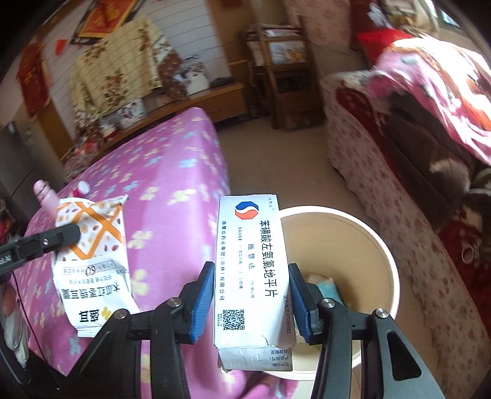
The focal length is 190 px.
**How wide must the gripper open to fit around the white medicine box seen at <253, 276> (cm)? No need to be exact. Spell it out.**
four centimetres

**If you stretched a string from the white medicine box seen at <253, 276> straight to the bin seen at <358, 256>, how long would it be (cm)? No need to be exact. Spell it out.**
twenty-seven centimetres

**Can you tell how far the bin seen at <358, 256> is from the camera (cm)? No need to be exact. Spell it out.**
twenty-nine centimetres

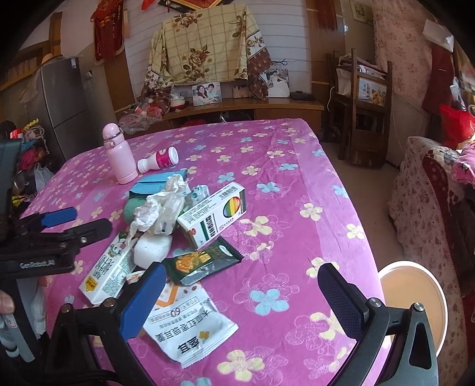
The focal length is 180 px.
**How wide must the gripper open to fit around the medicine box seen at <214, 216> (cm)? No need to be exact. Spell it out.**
five centimetres

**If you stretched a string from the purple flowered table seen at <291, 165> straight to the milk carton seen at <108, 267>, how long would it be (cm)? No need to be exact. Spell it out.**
forty centimetres

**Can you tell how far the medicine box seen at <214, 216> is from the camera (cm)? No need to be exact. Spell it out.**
twenty-four centimetres

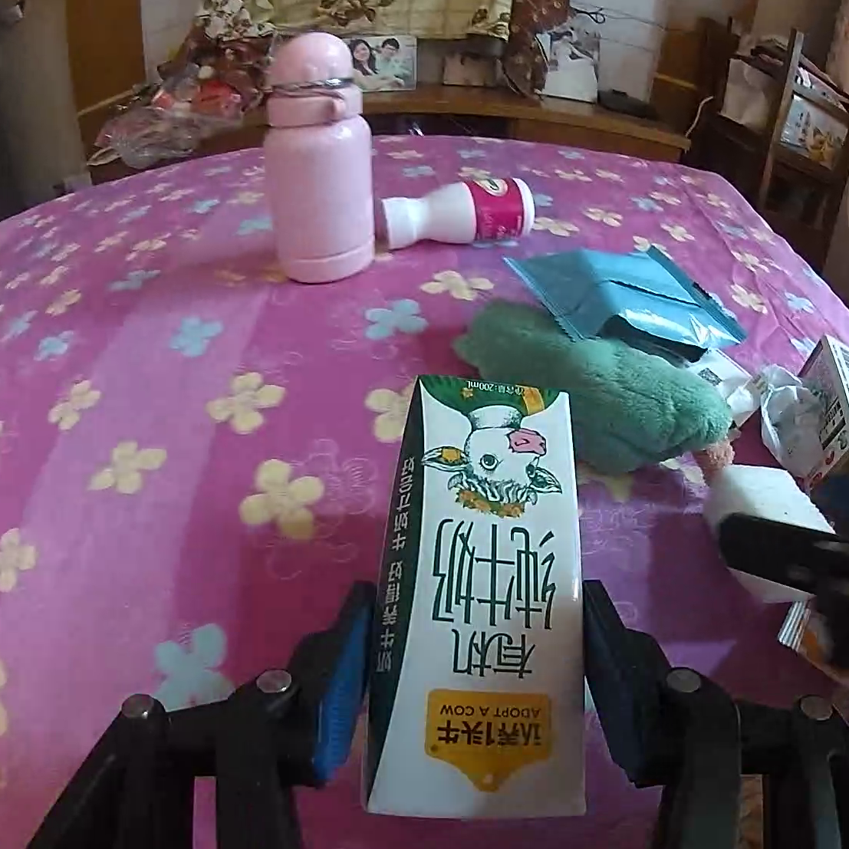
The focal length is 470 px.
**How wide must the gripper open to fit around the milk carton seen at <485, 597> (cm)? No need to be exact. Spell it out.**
five centimetres

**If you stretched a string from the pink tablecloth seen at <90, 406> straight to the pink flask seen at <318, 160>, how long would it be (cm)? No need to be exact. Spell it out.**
twenty centimetres

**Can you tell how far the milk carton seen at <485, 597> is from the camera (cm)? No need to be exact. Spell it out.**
ten centimetres

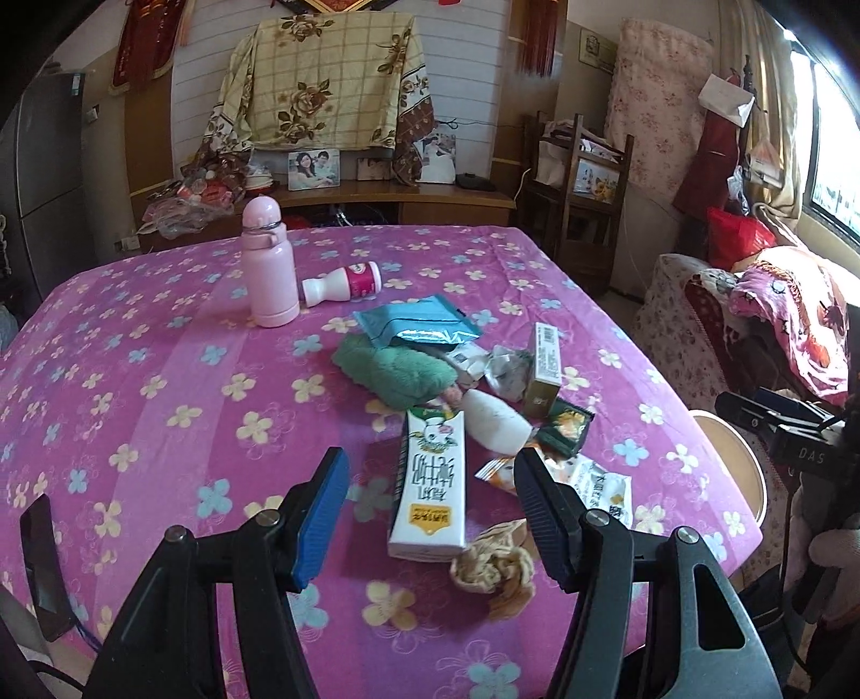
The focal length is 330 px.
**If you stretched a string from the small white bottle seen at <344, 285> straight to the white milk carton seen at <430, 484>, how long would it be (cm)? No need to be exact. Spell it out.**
thirty-one centimetres

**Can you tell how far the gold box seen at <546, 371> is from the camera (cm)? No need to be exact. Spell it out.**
thirty centimetres

